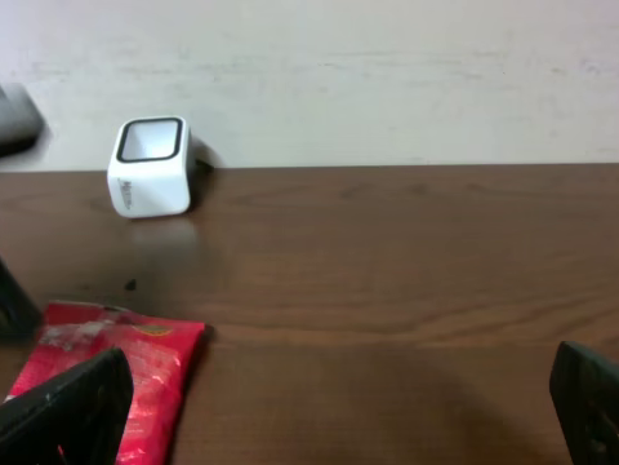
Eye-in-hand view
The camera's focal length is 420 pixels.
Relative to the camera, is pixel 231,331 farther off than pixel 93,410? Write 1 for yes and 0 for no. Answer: 1
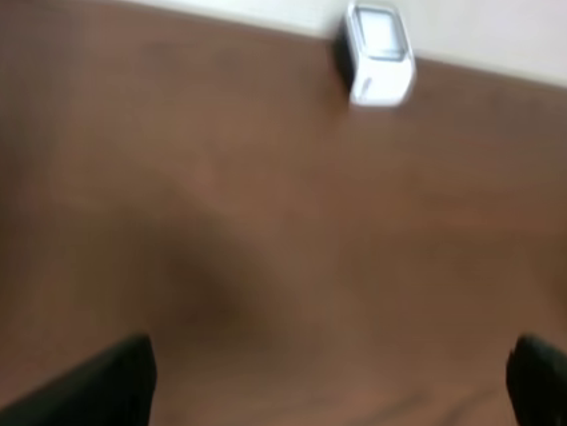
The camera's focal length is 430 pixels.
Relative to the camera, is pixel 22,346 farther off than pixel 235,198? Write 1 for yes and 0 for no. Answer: 0
